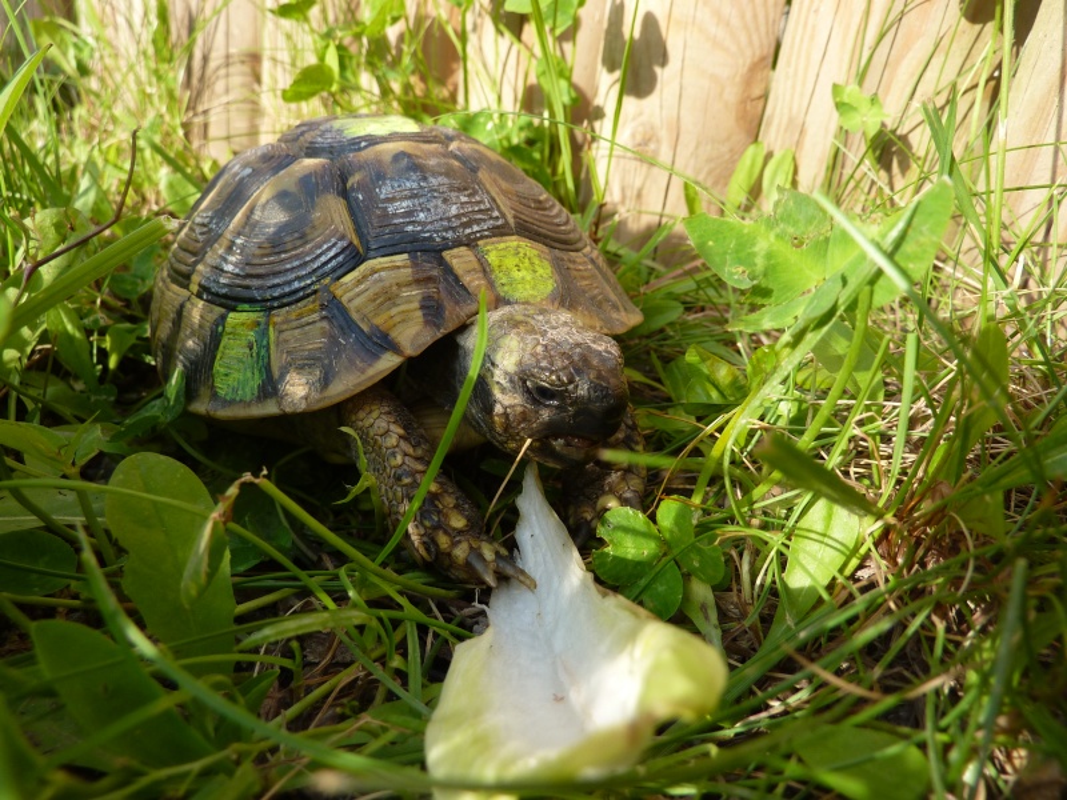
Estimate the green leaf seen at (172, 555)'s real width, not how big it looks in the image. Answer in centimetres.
2.5 centimeters wide.

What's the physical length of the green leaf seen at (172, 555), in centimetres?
That's around 5.5 centimeters.

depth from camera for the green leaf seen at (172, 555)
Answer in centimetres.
The depth is 24.9 centimeters.

